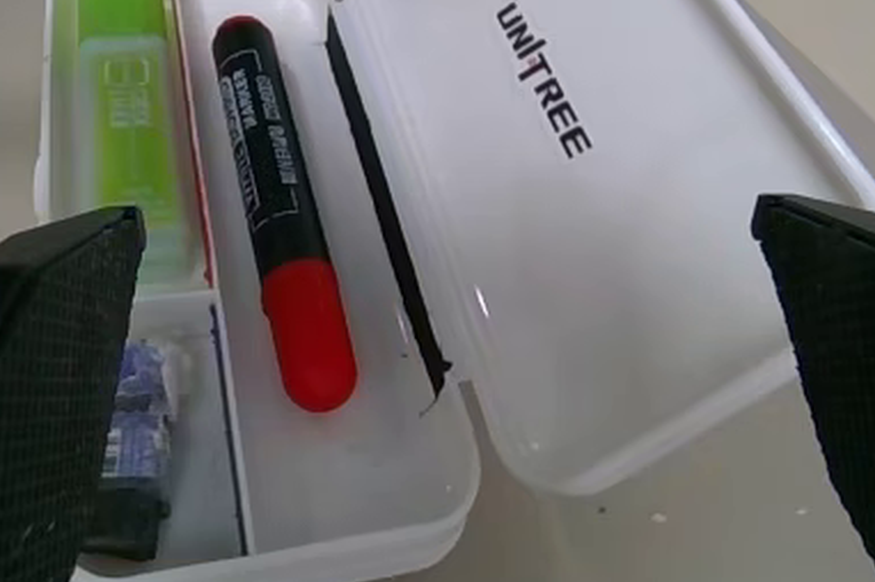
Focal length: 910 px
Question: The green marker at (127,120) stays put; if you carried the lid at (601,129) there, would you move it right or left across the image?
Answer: left

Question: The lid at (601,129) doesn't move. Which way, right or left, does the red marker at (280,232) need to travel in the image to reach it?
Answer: right

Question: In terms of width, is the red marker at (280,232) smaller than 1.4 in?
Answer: yes

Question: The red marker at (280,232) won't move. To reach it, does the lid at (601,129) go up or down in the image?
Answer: down

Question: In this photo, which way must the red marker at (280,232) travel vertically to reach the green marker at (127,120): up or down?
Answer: up

